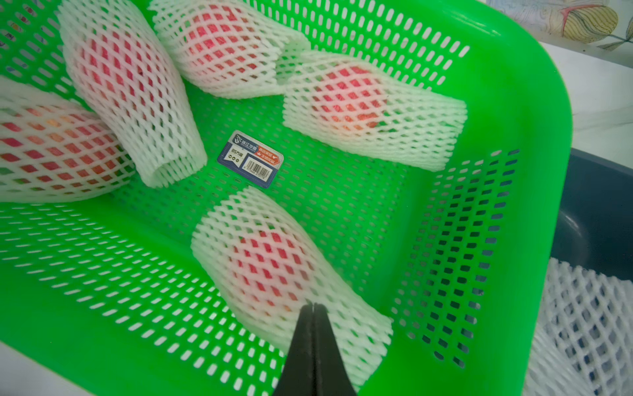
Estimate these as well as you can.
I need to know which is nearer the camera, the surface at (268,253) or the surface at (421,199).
surface at (268,253)

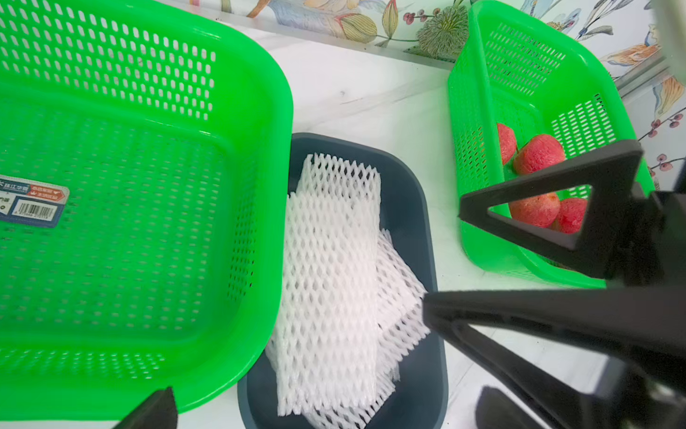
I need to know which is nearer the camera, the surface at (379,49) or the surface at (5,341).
surface at (5,341)

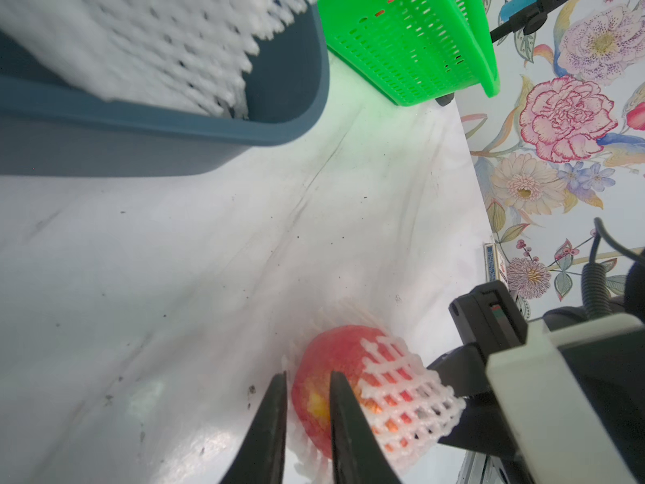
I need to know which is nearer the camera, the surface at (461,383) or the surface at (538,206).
surface at (461,383)

